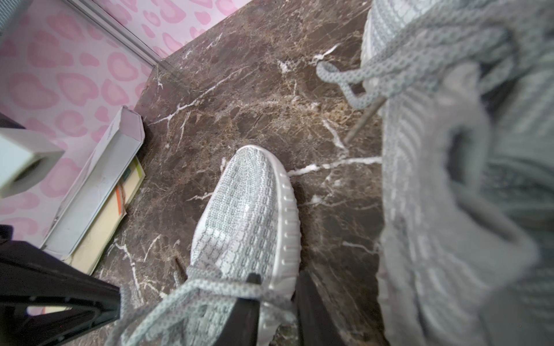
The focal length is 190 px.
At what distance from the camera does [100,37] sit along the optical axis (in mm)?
512

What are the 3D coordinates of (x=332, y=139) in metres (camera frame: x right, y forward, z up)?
(0.047, 0.158, 0.026)

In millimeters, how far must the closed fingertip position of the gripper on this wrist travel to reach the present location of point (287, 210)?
48

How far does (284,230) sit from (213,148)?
163 millimetres

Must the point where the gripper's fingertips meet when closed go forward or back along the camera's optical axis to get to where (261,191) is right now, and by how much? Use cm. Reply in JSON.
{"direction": "forward", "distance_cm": 4.3}

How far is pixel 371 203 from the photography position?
126mm

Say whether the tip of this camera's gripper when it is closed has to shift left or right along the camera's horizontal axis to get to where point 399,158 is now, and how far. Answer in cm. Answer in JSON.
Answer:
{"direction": "right", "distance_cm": 4.7}

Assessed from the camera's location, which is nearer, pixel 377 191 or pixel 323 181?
pixel 377 191

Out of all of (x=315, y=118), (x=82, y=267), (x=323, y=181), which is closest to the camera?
(x=323, y=181)

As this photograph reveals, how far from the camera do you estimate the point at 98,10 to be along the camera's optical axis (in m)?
0.48

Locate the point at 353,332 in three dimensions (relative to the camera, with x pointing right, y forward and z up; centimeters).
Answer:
(4.4, 11.0, -8.4)

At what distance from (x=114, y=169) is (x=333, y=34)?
15.90 inches

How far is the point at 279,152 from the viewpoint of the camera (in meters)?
0.18

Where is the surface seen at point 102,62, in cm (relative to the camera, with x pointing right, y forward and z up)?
(-46.0, 51.7, 27.7)

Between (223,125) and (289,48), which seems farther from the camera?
(223,125)

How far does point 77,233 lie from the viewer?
0.36 meters

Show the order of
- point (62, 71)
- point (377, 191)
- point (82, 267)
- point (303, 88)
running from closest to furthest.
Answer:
point (377, 191) → point (303, 88) → point (82, 267) → point (62, 71)

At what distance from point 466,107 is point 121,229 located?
425 mm

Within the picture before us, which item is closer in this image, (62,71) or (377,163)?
(377,163)

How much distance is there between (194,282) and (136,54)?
70.5 cm

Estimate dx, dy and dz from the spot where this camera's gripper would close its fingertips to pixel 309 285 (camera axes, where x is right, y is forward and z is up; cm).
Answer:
(1.4, -1.3, 0.6)

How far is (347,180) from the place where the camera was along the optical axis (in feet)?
0.46

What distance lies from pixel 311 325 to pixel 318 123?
14.0 cm

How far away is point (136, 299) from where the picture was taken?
0.772ft

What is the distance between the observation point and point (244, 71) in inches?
10.60

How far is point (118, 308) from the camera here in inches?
5.45

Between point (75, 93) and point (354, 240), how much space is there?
69.2 centimetres
